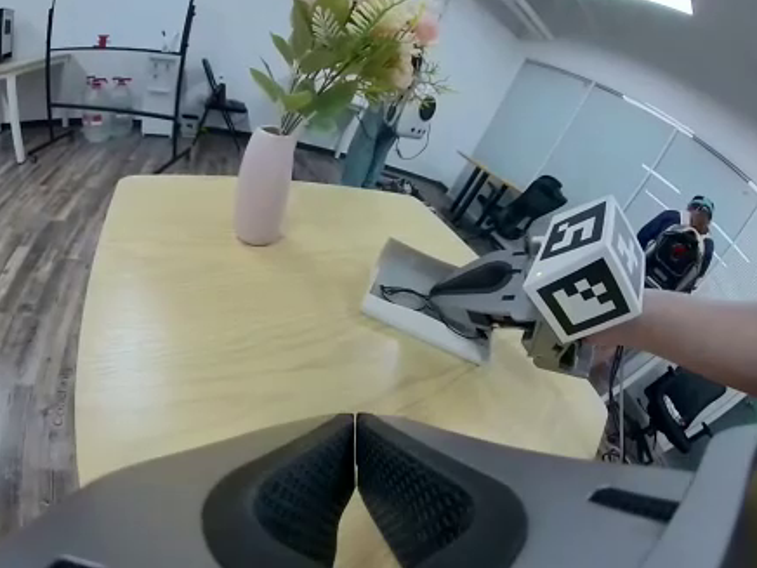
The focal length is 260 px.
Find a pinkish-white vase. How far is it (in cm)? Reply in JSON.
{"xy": [263, 183], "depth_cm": 25.0}
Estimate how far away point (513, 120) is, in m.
2.930
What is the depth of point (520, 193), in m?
2.439
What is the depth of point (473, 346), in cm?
28.9
